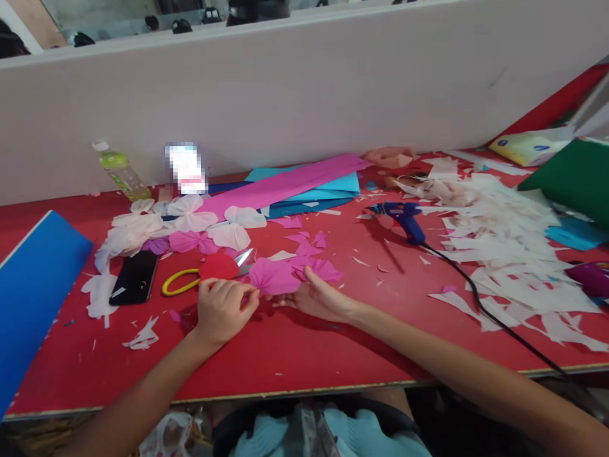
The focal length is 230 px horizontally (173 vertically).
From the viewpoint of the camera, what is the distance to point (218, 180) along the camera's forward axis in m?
0.618

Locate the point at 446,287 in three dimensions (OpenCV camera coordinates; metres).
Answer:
(0.224, 0.130, 0.453)

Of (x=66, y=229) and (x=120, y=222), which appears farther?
(x=120, y=222)

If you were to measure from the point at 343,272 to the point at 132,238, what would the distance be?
1.405 ft

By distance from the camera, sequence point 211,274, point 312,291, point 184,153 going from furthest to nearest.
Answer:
point 184,153 > point 211,274 > point 312,291

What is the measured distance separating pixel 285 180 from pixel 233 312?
1.480 feet

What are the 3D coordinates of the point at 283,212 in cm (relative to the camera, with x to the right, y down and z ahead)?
(-5.3, -5.0, 55.3)

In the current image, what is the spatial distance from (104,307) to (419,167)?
863 mm

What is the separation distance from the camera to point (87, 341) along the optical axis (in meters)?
0.297

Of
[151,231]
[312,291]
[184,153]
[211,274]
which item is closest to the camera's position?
[312,291]

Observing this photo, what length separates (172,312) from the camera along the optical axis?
0.348 metres

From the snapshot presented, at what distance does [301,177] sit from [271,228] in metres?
0.211

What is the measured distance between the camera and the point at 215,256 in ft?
1.438

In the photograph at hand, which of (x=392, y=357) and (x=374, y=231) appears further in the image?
(x=374, y=231)

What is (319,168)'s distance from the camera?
650mm

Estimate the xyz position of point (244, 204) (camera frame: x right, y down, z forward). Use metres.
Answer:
(-0.147, -0.080, 0.548)

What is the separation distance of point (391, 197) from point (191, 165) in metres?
0.504

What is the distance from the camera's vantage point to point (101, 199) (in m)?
0.567

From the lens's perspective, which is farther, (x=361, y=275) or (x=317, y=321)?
(x=361, y=275)

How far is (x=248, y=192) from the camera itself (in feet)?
1.868

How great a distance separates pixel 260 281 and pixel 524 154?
2.663 feet

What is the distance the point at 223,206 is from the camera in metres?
0.533

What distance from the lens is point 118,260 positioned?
0.410 metres
